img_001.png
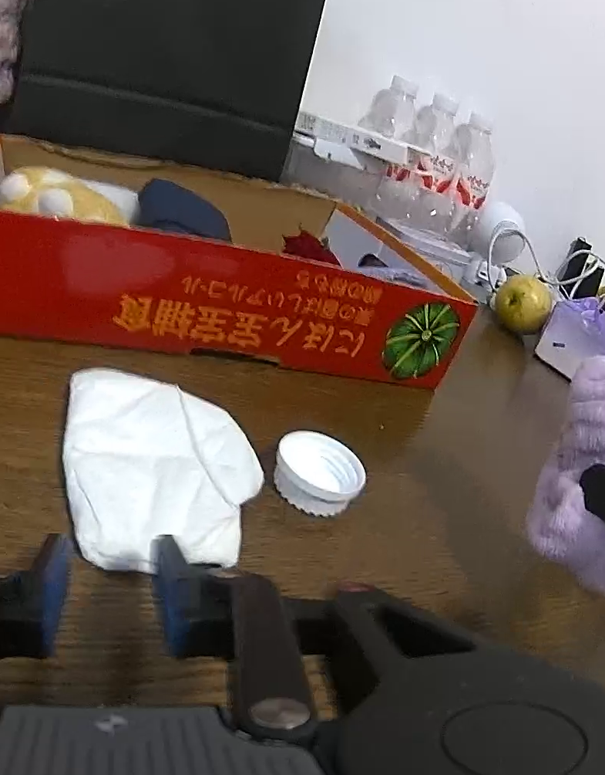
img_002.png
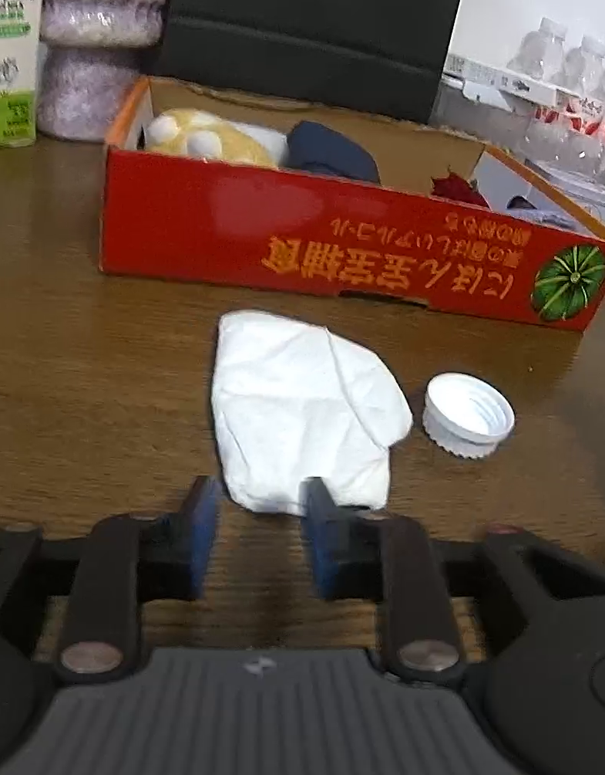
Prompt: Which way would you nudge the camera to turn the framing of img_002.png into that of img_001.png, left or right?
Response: right

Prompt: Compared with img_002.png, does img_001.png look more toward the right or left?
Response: right

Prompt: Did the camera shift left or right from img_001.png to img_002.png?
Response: left

